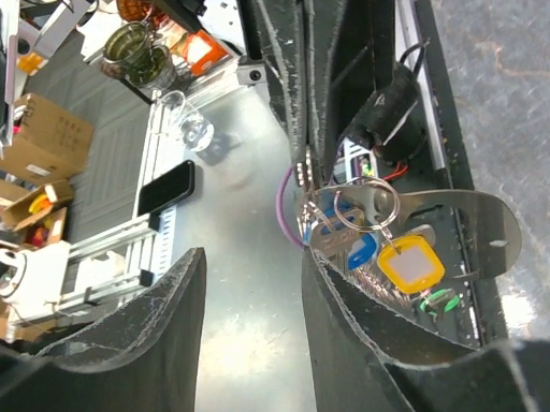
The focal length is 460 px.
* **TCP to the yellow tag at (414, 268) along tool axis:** 0.009 m
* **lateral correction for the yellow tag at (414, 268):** right
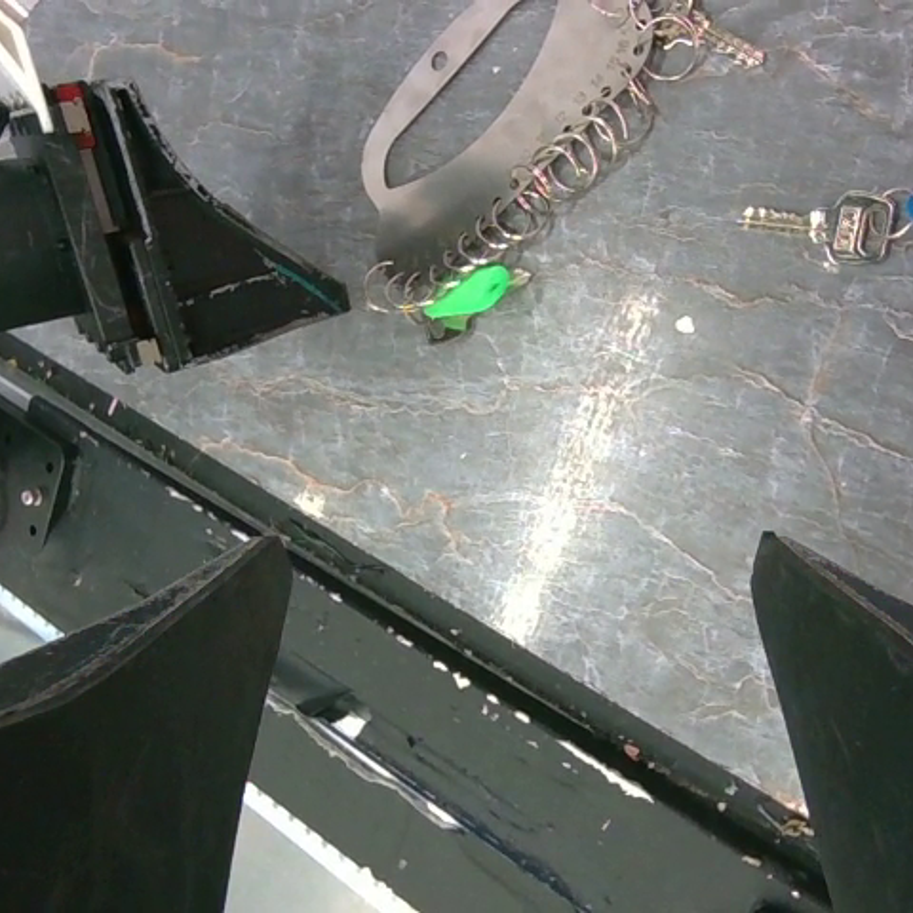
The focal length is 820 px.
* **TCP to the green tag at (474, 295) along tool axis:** 0.179 m
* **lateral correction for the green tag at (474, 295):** left
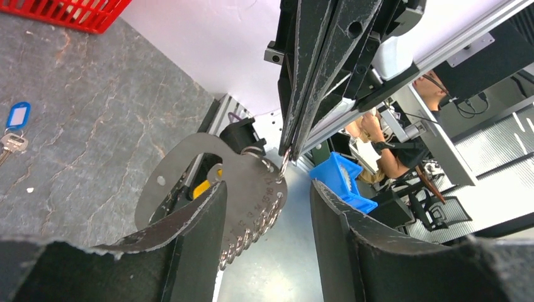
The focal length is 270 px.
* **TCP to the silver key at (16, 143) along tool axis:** 0.152 m
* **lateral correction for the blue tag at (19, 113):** left
